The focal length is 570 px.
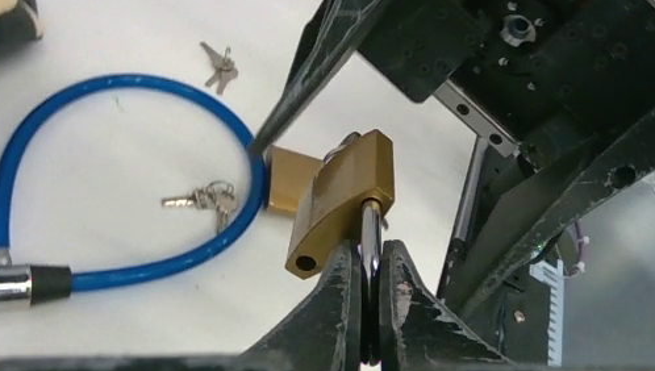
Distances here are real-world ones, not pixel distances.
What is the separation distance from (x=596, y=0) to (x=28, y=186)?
36.4 cm

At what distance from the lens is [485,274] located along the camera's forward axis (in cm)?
20.1

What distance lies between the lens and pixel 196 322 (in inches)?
15.09

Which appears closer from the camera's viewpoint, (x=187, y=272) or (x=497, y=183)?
(x=187, y=272)

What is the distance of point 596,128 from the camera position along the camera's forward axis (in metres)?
0.212

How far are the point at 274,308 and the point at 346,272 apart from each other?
31.1 centimetres

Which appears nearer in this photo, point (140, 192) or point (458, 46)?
point (458, 46)

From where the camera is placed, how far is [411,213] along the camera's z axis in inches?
21.18

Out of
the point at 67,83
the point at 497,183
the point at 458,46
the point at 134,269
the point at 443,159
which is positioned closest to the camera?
the point at 458,46

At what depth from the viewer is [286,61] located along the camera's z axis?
603mm

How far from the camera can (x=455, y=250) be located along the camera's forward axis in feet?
1.741

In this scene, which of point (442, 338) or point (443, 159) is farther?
point (443, 159)

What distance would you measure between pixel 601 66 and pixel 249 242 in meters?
0.304

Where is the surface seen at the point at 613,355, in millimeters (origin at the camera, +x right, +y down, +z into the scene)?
(279, 166, 530)

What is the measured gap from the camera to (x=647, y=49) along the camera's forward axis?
0.184 m

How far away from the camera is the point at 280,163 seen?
0.483 meters

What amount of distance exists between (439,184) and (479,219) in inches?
2.12

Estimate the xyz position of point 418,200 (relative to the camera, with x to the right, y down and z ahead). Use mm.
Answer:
(91, 15, 556)

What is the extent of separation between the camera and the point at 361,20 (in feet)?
0.615

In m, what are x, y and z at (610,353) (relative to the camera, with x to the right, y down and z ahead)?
(0.277, 0.164, 0.531)

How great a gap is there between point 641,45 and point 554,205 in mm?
62

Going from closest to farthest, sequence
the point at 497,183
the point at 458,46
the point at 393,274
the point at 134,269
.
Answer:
the point at 393,274 → the point at 458,46 → the point at 134,269 → the point at 497,183

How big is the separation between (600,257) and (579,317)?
114 mm
